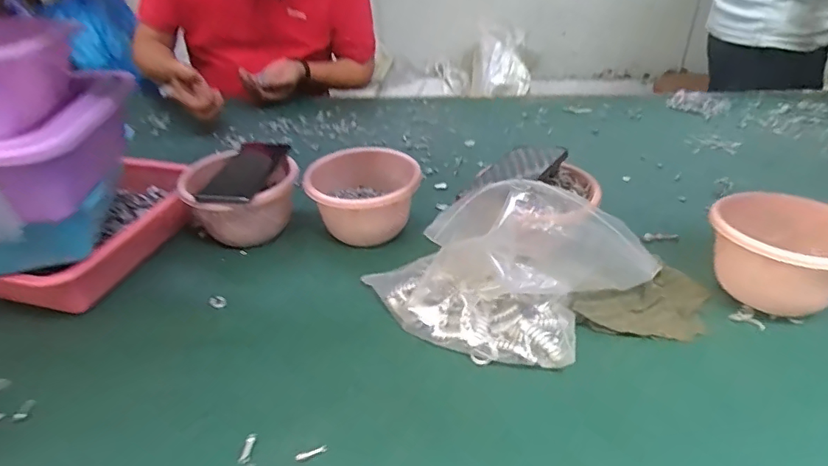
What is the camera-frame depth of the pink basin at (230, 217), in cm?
72.3
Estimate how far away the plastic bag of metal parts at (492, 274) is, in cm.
53.3
